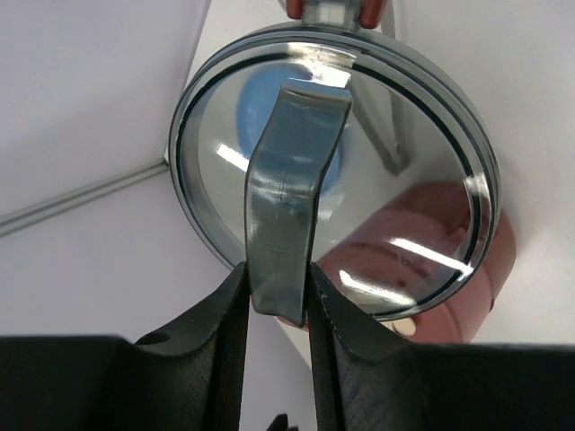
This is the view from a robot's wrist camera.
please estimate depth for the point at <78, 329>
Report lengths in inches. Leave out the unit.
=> 27.3
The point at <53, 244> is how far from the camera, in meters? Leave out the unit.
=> 0.733
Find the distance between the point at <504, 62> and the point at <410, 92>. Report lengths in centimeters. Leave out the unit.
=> 24.9
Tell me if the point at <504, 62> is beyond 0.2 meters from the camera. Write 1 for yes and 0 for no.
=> 1
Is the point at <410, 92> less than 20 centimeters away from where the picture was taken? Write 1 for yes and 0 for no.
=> 1
